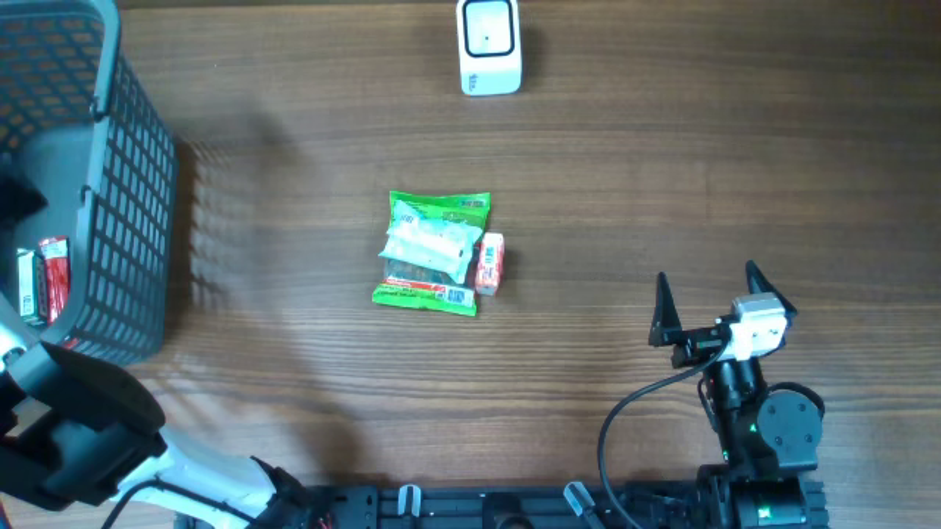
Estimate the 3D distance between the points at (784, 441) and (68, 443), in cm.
56.4
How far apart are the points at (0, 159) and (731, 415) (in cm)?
78.1
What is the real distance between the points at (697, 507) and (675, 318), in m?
0.201
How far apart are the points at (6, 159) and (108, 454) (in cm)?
38.5
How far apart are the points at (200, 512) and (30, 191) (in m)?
0.369
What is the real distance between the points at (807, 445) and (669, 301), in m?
0.192
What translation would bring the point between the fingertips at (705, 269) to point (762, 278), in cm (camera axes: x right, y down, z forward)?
5.3, 0.9, -2.4
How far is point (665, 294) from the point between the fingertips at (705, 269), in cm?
6.3
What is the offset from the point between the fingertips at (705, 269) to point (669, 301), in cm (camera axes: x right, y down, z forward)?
-4.9, 3.4, -3.2
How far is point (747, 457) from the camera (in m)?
0.639
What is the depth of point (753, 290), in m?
0.738
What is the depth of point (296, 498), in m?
0.717
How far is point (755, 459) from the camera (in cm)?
62.2
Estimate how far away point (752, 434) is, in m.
0.602
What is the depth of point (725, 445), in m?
0.669
